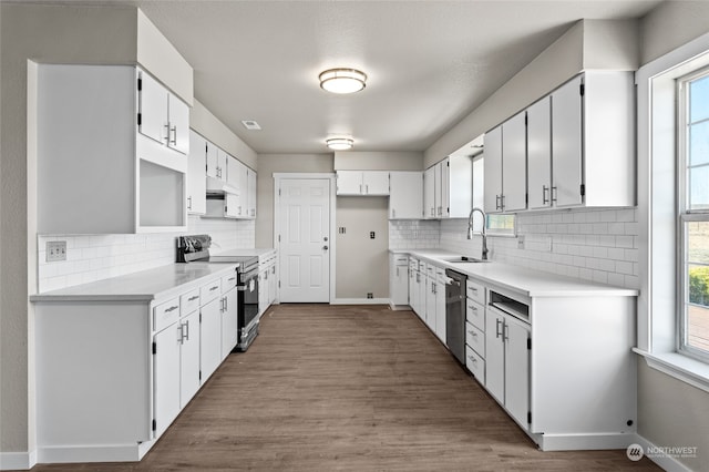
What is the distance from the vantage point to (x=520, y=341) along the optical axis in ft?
8.27

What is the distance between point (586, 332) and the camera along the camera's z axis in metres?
2.39

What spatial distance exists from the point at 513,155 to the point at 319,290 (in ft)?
14.1

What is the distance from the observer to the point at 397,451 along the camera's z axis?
2.37m

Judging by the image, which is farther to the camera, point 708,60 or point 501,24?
point 501,24

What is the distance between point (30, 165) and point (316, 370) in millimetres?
2594

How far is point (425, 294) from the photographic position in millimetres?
5102

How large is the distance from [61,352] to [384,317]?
13.8 feet

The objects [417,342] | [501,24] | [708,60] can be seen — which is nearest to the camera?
[708,60]

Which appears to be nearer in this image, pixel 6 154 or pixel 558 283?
pixel 6 154

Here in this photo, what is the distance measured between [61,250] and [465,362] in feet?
10.3

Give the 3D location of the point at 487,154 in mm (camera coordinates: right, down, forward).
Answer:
(1249, -762, 3848)

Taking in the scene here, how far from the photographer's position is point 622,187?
2.44m

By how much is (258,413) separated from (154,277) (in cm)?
123

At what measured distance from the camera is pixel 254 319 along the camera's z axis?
15.2 feet

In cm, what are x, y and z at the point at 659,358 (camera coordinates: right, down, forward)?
(163, 66, 220)

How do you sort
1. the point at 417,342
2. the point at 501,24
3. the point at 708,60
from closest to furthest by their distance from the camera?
the point at 708,60, the point at 501,24, the point at 417,342

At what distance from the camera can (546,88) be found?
2.82 metres

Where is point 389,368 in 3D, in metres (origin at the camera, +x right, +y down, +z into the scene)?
(0.32, 1.21, 3.76)

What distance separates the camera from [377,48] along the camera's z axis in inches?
113

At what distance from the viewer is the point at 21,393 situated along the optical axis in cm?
221

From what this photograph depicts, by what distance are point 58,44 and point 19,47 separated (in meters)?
0.19
